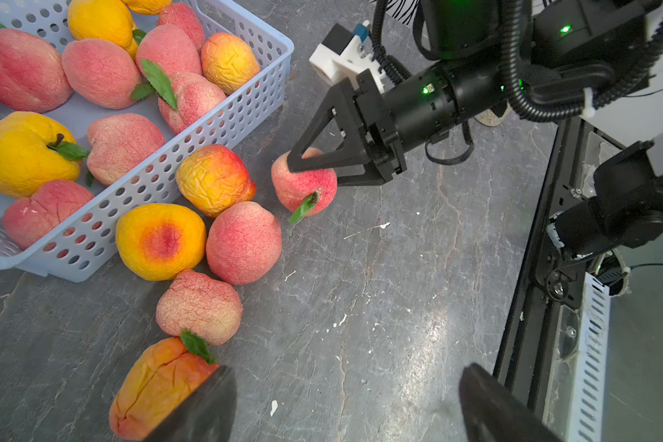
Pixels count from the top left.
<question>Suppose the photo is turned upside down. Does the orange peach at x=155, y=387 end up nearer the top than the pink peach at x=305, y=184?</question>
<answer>Yes.</answer>
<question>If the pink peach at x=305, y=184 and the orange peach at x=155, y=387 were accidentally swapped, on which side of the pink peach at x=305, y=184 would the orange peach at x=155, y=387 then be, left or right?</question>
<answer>Right.</answer>
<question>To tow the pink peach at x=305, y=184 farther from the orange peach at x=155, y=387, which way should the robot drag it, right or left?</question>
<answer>Right.</answer>
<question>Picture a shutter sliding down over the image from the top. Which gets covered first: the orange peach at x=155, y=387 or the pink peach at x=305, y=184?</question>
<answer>The pink peach.</answer>
